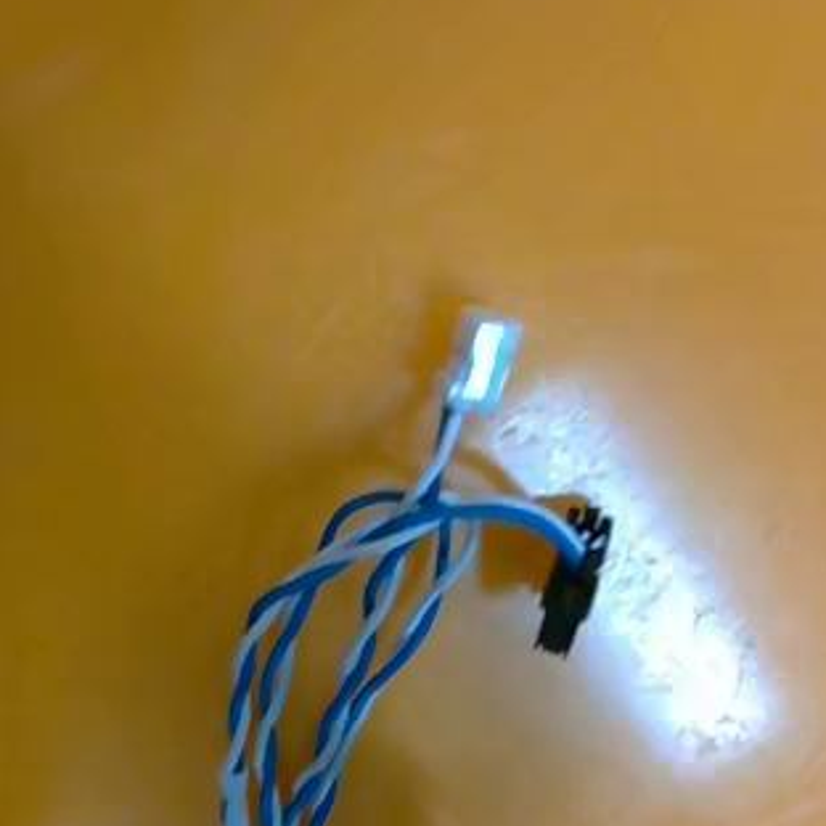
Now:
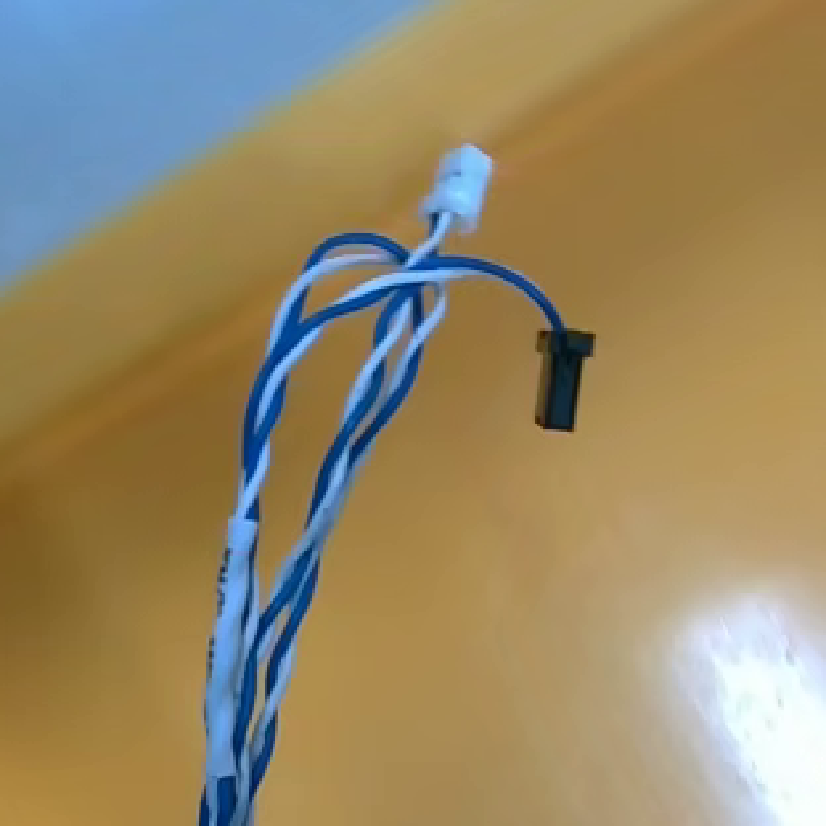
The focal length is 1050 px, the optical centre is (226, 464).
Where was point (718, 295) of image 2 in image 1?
out of view
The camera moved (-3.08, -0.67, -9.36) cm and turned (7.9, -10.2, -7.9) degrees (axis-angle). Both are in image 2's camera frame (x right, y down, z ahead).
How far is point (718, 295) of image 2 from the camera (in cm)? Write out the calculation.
In image 1: out of view, so can't triangulate
Depth ~ 18.0 cm
